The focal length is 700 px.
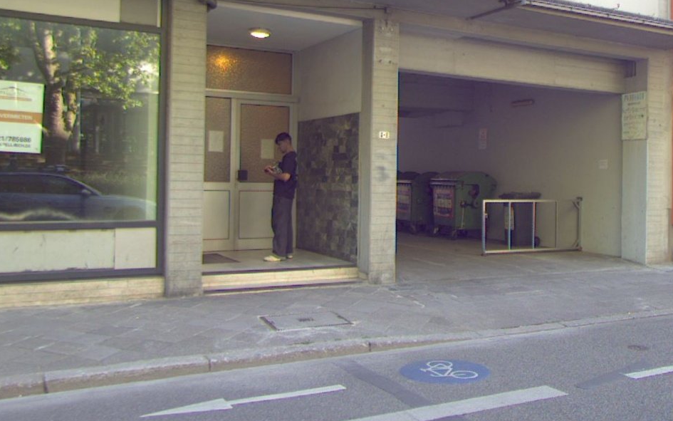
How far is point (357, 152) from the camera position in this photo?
9.39 metres

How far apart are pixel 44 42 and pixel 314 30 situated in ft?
11.6

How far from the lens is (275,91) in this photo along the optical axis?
36.7 ft

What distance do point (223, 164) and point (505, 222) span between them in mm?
6022

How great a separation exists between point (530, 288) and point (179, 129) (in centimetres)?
477

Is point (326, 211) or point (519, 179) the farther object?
point (519, 179)

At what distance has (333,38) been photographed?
9.96 m

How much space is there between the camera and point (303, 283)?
28.9ft

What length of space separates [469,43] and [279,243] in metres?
4.06

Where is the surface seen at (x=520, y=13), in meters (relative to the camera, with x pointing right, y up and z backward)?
(2.59, 2.65, -9.55)

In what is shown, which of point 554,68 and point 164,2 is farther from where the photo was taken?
point 554,68

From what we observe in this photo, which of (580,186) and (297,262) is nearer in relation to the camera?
(297,262)

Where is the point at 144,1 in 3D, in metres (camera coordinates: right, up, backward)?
(-2.14, 2.25, -7.98)

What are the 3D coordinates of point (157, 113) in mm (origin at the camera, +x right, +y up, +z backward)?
(-2001, 1055, -8057)

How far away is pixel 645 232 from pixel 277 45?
6.83m

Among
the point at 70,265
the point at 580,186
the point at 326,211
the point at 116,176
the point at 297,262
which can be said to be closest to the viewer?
the point at 70,265

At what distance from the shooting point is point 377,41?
9138mm

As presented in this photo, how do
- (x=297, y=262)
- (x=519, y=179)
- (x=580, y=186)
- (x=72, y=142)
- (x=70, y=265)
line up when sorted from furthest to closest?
(x=72, y=142), (x=519, y=179), (x=580, y=186), (x=297, y=262), (x=70, y=265)

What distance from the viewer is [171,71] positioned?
318 inches

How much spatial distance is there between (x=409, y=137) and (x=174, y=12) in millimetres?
11218

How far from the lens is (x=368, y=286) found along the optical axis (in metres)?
8.73

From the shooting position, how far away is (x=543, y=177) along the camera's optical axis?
1385cm

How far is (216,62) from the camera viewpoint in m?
10.8
